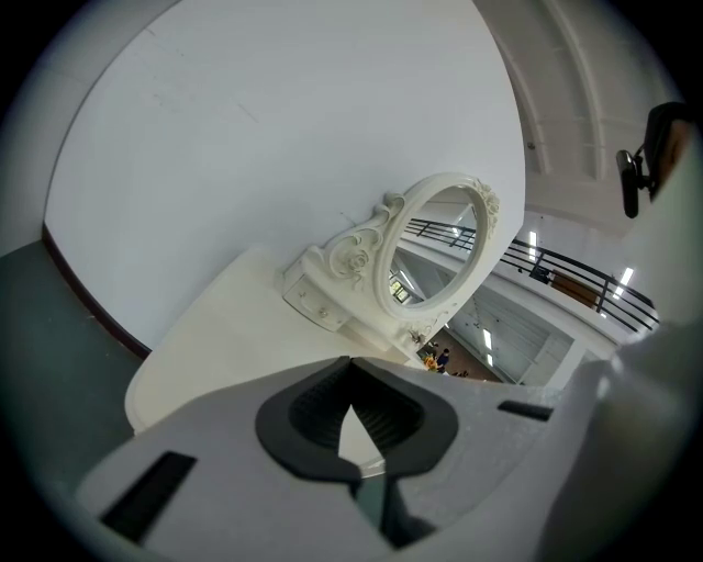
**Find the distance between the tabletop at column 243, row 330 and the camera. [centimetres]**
19.7 centimetres

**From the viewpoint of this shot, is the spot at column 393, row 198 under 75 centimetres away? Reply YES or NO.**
YES

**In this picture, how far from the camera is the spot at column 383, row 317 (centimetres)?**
63.7 centimetres

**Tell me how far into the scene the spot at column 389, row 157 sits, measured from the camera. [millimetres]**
437 millimetres

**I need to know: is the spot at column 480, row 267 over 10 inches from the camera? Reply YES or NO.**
YES

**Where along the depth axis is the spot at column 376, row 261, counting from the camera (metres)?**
0.521 metres

